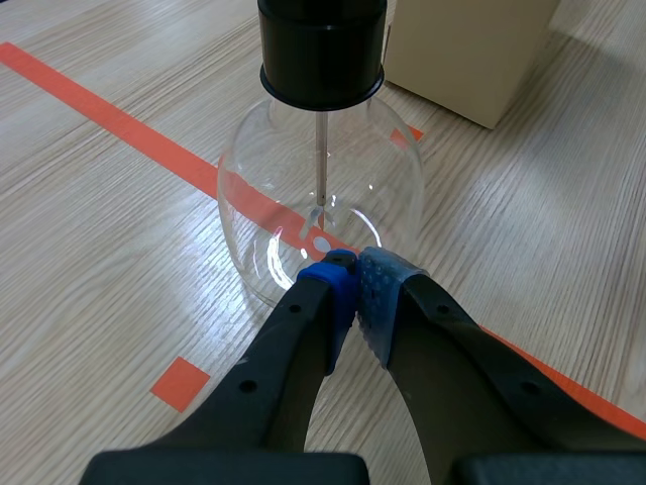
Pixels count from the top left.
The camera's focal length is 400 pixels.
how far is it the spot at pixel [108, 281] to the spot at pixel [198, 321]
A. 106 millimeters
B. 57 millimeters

B. 57 millimeters

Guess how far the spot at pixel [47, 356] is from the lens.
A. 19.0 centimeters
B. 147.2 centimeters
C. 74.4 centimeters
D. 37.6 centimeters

A. 19.0 centimeters

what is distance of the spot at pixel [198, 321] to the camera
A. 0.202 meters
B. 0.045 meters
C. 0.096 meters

A. 0.202 meters

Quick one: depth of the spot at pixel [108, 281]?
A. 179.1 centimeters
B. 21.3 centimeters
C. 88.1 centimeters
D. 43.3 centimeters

B. 21.3 centimeters

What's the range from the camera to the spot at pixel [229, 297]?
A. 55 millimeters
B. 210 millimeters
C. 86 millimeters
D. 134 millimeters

B. 210 millimeters

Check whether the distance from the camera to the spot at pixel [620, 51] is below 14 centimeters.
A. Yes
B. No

B. No

